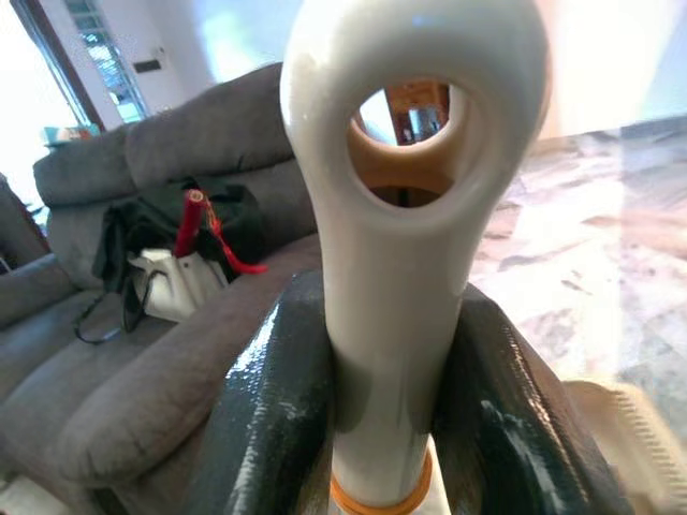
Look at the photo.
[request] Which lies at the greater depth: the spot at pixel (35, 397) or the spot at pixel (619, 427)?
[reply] spot at pixel (35, 397)
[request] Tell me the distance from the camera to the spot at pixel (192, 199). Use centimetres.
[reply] 80.0
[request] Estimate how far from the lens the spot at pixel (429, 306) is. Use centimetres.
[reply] 6.1
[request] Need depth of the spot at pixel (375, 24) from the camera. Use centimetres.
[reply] 6.9
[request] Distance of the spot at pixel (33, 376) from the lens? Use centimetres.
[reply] 101.7
